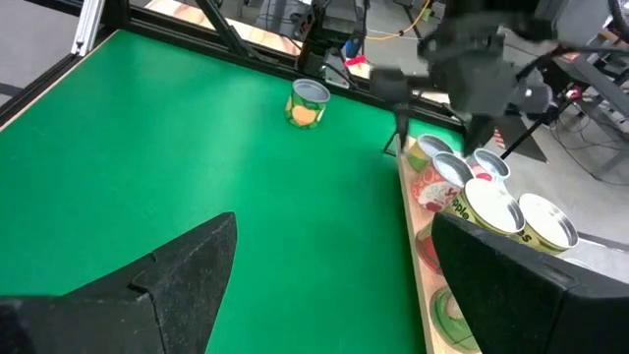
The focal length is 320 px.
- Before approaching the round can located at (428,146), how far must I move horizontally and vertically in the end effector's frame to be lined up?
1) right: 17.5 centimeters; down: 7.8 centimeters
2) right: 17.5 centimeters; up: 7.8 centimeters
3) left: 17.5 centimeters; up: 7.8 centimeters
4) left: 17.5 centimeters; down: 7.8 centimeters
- 1) right: 17.5 centimeters; down: 7.8 centimeters
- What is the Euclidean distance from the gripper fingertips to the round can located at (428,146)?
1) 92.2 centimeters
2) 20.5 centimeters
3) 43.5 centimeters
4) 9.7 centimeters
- 3) 43.5 centimeters
